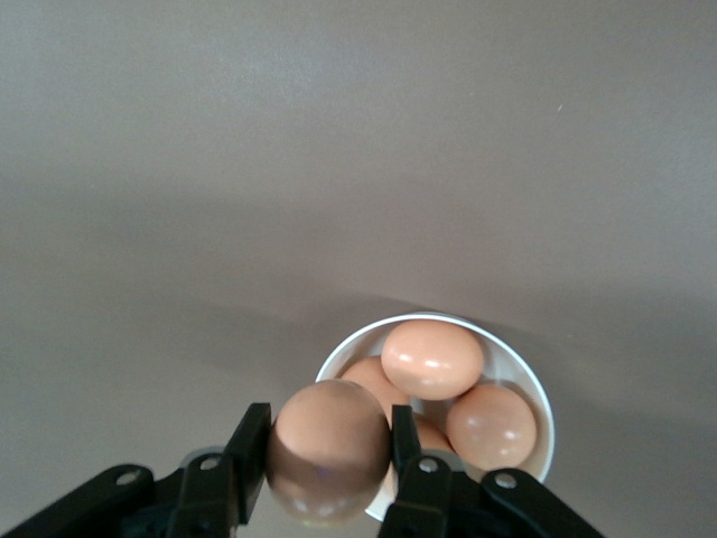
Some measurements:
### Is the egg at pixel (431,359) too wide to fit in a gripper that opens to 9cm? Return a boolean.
False

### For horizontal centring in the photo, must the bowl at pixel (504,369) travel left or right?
Left.

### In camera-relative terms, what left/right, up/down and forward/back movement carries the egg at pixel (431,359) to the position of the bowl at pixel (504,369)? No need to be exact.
4cm to the right; 1cm down; 2cm forward.

